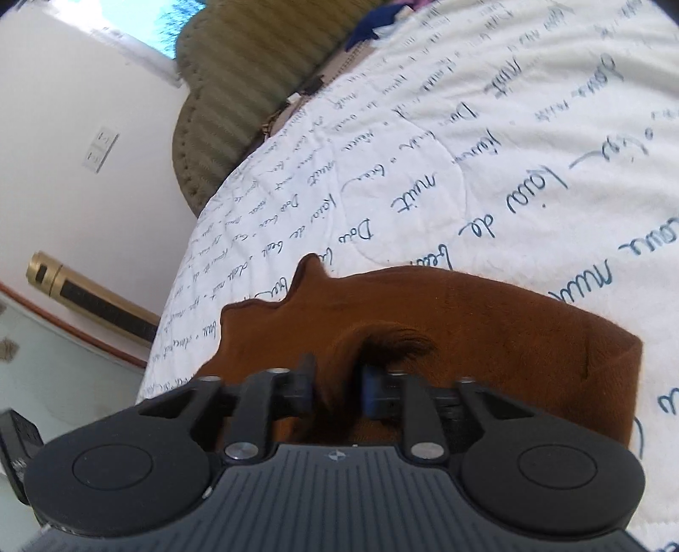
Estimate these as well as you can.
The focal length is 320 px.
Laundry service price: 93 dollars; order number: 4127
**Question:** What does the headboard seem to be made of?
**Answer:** It seems to be padded and covered in a tan, ribbed fabric.

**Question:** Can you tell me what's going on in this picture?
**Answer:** A black gripper is reaching over a bed, where a piece of brown cloth lies bunched between its fingers. The bed has a white sheet printed with cursive writing and a tan headboard. Behind it are a pale wall with a white switch plate and a bright window.

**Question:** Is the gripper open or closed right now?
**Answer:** It is partly open, with a fold of brown cloth between its fingers.

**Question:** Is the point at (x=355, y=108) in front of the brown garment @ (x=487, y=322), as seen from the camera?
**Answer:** No

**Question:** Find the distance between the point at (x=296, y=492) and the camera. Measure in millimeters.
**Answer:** 45

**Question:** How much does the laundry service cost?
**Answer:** 93 dollars

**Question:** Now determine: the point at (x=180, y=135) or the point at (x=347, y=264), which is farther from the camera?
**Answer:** point at (x=180, y=135)

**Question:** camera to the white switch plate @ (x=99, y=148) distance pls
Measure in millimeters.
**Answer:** 880

